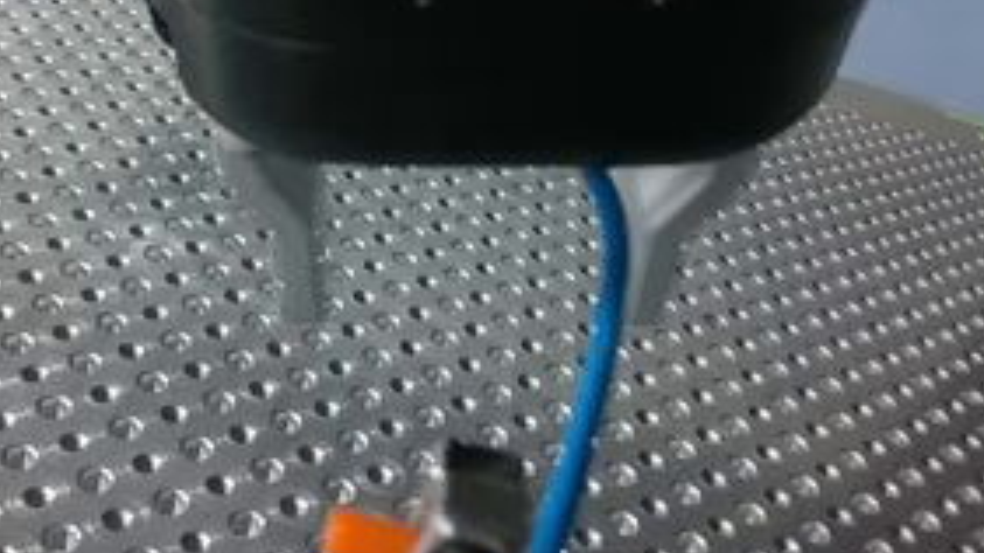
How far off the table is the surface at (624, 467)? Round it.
Measured up from the table, the surface at (624, 467) is at 0.00 m.
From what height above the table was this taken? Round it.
The lens's height over the table is 0.21 m.
